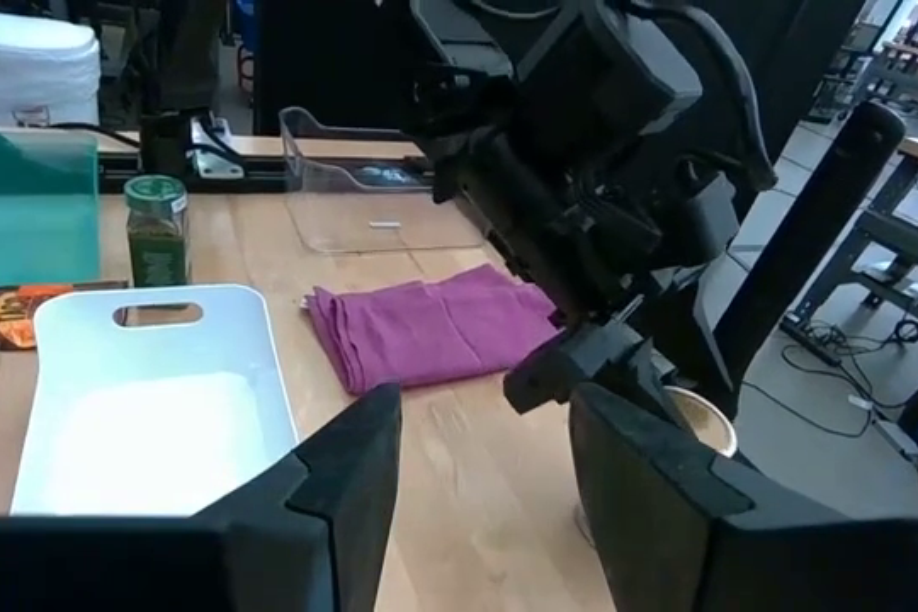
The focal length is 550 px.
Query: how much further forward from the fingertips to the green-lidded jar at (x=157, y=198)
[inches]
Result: 13.1
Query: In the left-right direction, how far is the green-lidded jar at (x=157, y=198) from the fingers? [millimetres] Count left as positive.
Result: 222
